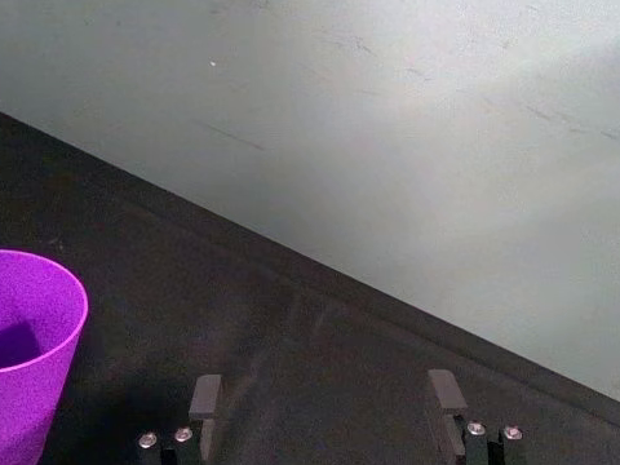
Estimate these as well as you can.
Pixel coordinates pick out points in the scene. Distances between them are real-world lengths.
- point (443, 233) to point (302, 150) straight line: 223 mm
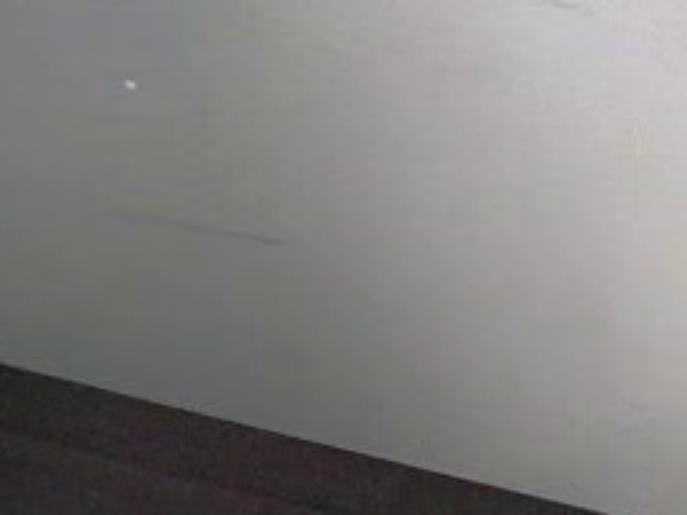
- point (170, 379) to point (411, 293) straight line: 200 mm
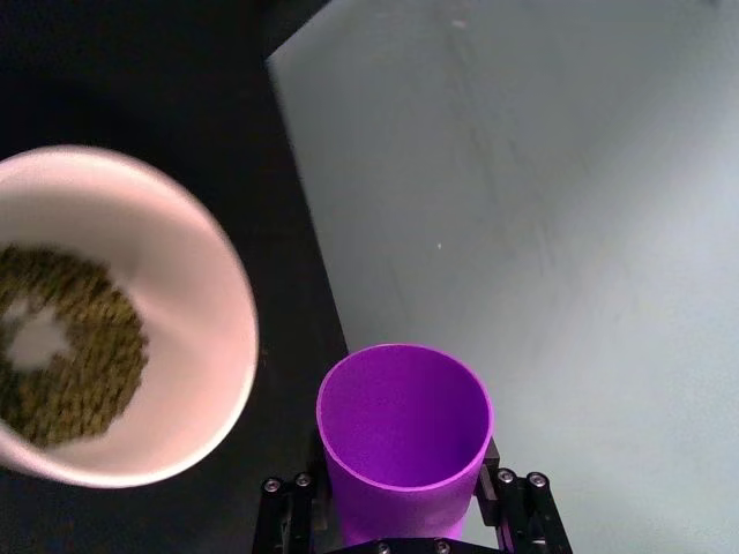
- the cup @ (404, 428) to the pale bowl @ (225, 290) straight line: 127 mm
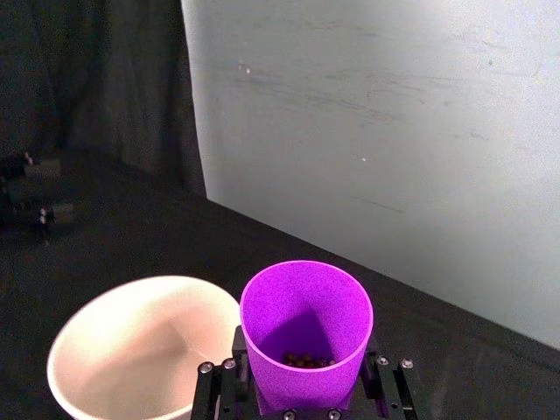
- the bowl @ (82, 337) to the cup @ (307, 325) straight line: 188 mm
